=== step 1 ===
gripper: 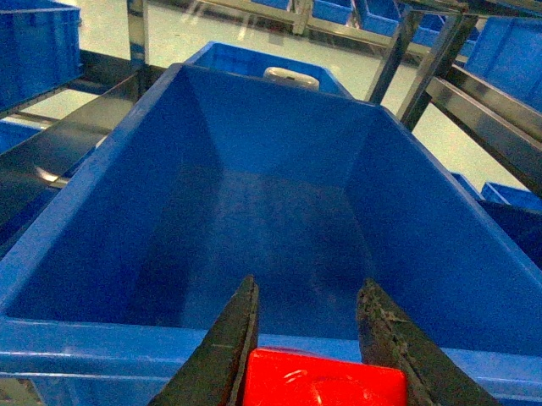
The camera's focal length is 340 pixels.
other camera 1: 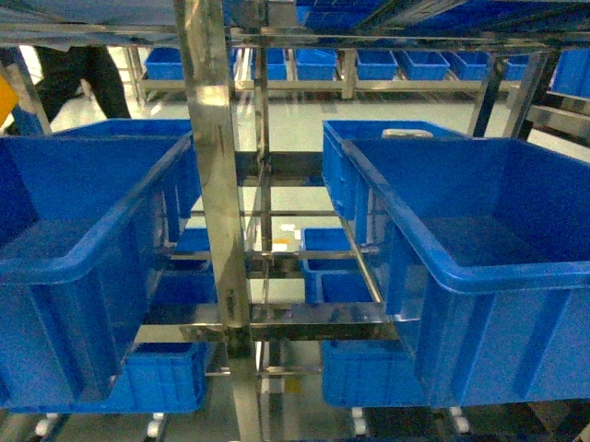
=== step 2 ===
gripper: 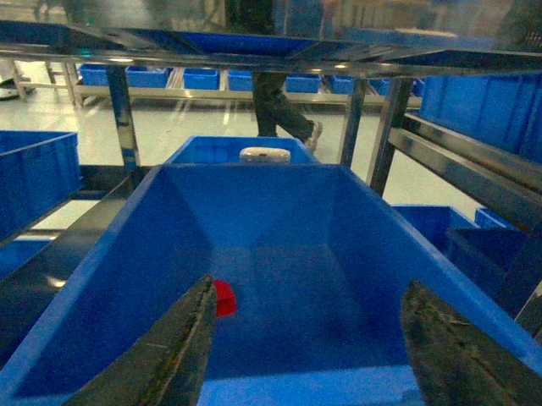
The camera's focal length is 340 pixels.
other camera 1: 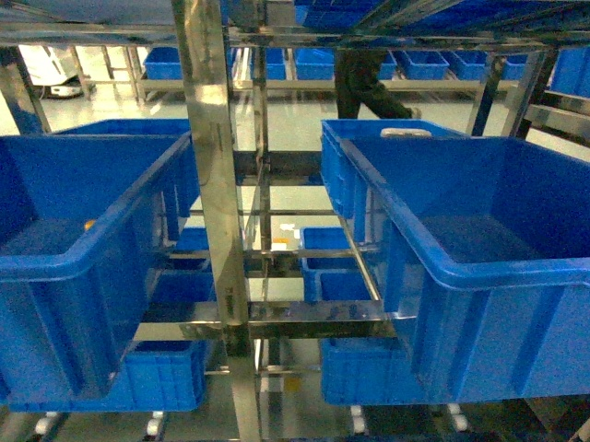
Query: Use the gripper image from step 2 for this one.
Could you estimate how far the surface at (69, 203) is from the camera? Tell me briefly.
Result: 105.2cm or so.
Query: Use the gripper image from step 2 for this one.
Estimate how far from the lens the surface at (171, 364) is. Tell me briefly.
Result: Close to 7.0cm.
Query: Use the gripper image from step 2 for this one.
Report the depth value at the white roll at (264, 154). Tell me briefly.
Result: That's 87.9cm.
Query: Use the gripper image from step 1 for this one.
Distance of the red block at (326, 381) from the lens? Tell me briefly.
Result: Estimated at 6.5cm.
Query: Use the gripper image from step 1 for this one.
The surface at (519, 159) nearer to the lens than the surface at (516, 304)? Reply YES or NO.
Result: NO
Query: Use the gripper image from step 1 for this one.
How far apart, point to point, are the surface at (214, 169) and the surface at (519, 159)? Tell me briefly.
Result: Roughly 53.1cm in a straight line.
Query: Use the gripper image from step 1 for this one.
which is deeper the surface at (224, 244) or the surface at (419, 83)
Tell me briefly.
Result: Probably the surface at (419, 83).
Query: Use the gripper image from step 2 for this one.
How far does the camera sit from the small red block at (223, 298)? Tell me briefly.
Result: Looks like 48.7cm.
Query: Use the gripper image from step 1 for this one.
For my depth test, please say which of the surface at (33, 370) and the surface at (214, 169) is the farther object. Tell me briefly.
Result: My answer is the surface at (214, 169).
